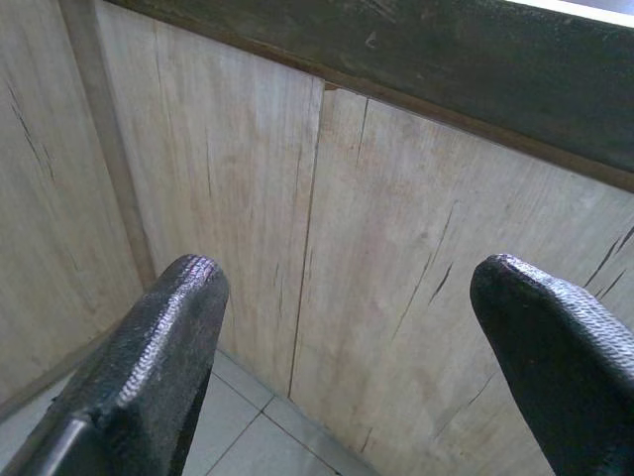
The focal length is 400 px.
Checking: how far is the surface at (200, 132) from my camera right now?
Roughly 54.3 cm.
Camera-to-surface at (73, 339) range?
Roughly 81.6 cm.
From the camera's point of view, is the surface at (472, 157) more than 48 cm away? (Y/N)
N.
How far does the camera sit from the surface at (433, 42)?
Roughly 29.2 cm.
